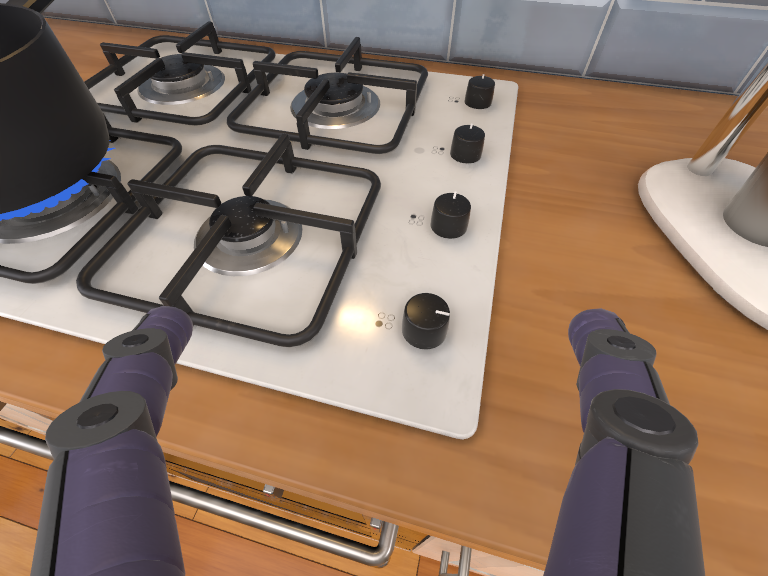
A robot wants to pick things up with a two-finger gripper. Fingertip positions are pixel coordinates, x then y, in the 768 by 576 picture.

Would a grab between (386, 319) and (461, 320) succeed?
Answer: Yes

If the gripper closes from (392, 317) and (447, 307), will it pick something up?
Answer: Yes

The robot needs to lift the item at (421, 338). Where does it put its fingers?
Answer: [[389, 321], [461, 333]]

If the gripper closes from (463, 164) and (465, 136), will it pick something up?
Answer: Yes

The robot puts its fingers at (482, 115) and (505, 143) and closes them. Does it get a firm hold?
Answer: No

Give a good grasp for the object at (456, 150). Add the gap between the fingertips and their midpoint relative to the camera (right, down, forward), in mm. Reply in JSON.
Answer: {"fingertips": [[442, 147], [490, 154]], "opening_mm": 55, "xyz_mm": [93, -156, 433]}

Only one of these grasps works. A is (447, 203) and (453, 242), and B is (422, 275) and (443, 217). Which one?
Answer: A

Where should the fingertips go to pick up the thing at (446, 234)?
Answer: [[420, 218], [479, 226]]

